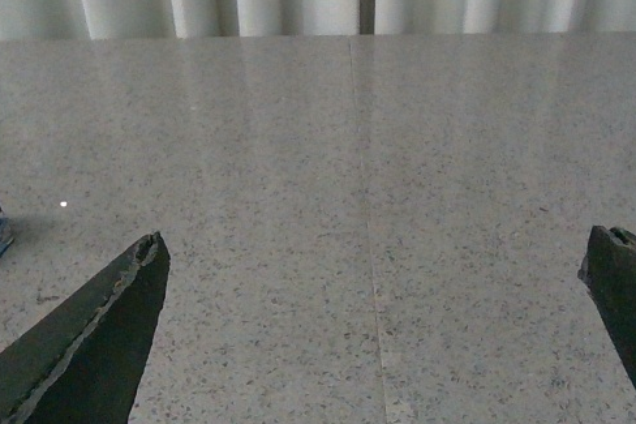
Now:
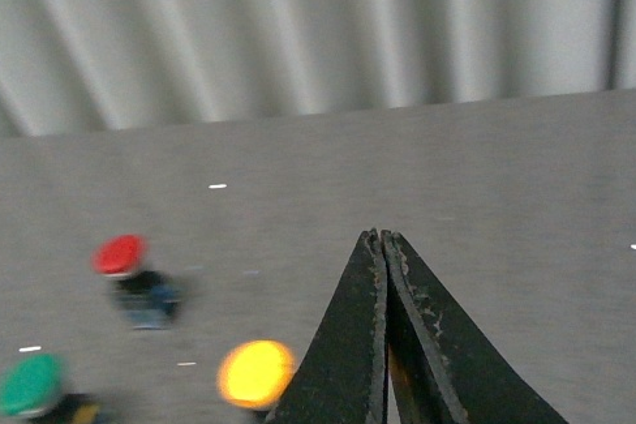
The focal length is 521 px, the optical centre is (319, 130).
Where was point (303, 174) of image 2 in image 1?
[70, 78]
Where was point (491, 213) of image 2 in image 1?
[232, 105]
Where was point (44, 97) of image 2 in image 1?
out of view
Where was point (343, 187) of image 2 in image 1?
[106, 88]
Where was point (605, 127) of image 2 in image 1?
[345, 56]
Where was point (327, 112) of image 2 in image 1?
[113, 38]
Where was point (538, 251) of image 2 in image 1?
[260, 127]
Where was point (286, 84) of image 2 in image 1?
[74, 9]
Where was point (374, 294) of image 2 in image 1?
on the gripper
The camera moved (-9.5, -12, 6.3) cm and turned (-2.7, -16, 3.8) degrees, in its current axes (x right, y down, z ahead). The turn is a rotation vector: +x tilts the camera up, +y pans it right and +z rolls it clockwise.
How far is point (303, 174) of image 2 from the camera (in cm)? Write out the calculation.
Same point in image 1: (70, 78)
Lens distortion: small
Without the rotation = (70, 78) rotated by (2.7, 16, -3.8) degrees = (227, 69)
Disparity in y = 69 - 174 = -105 px
Pixels from centre = 69 - 130 = -61 px
Depth = (focal length * move down - pixels from centre * move ahead) / disparity = (521 * (-12) - (-61) * 6.3) / (-105) = (-6252 - (-384.3)) / (-105) = -5867.7 / (-105) = 55.9 cm
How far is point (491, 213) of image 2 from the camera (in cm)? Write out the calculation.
Same point in image 1: (232, 105)
Lens distortion: small
Without the rotation = (232, 105) rotated by (2.7, 16, -3.8) degrees = (376, 81)
Disparity in y = 81 - 213 = -132 px
Pixels from centre = 81 - 130 = -49 px
Depth = (focal length * move down - pixels from centre * move ahead) / disparity = (521 * (-12) - (-49) * 6.3) / (-132) = (-6252 - (-308.7)) / (-132) = -5943.3 / (-132) = 45.0 cm
